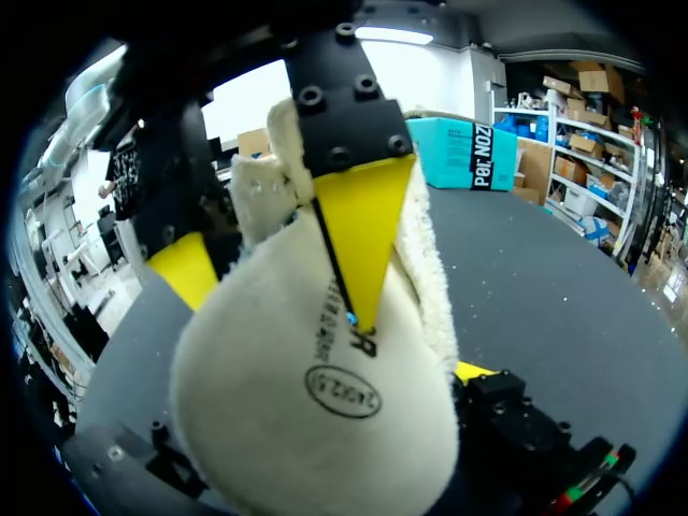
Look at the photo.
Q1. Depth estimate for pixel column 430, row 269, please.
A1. 8.5 cm.

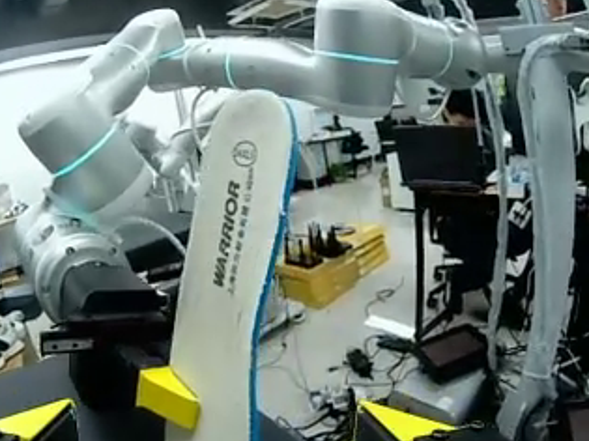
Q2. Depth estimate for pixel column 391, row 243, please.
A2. 334.0 cm.

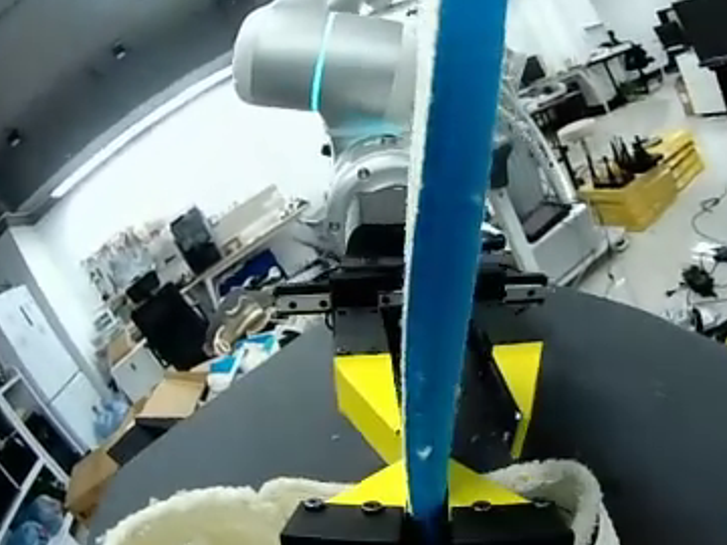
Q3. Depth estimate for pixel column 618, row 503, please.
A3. 15.4 cm.

